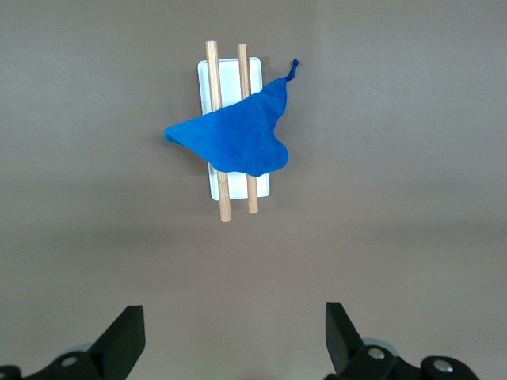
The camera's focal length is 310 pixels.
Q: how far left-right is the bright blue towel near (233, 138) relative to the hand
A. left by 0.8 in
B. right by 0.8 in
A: A
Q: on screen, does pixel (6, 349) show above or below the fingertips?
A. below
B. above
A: A
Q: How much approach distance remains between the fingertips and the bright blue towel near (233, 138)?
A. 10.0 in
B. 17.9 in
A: A
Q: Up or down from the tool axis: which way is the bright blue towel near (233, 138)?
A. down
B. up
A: B
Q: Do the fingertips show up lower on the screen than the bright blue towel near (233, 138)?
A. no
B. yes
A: B
